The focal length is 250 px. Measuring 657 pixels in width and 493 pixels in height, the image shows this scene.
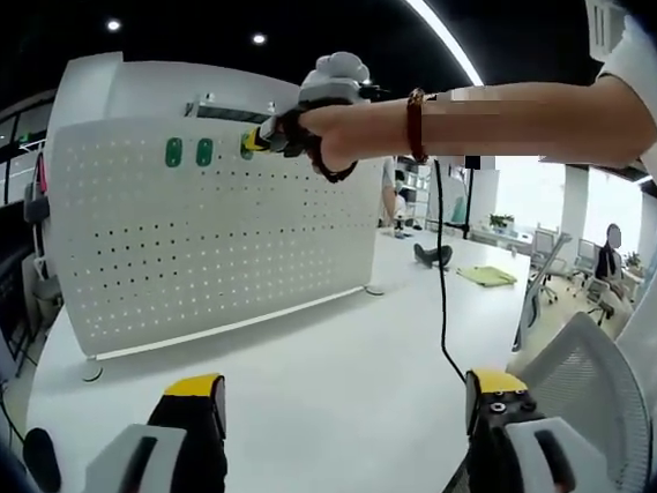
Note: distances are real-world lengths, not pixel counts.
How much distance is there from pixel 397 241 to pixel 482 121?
132.6cm

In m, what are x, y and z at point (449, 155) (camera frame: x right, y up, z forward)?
(0.091, 0.071, 0.161)

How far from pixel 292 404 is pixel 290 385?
3.8 centimetres

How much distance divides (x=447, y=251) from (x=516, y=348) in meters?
0.56

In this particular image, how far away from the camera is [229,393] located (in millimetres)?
265

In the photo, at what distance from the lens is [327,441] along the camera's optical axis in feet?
0.68

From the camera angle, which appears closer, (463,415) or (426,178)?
(463,415)

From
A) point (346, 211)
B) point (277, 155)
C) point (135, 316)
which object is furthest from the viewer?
point (346, 211)

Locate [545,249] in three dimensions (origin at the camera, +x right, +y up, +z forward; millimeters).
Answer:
(3049, 15, 2433)

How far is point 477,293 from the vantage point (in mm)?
662

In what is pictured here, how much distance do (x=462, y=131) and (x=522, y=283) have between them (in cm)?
98.4

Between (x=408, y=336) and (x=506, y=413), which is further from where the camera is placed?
(x=408, y=336)

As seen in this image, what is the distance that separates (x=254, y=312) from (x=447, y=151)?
1.398ft

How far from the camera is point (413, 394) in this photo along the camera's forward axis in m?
0.28

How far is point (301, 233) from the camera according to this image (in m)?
0.49

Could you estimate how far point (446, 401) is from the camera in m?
0.26

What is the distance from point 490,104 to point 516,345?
3.550ft

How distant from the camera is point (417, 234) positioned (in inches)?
69.34

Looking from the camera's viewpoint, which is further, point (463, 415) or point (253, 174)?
point (253, 174)

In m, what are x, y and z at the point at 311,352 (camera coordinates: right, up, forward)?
(-0.030, -0.176, 0.378)

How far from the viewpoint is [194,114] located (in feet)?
5.38

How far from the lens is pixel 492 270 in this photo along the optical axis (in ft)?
2.87

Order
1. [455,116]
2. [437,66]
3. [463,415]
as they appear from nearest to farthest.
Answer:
1. [455,116]
2. [463,415]
3. [437,66]
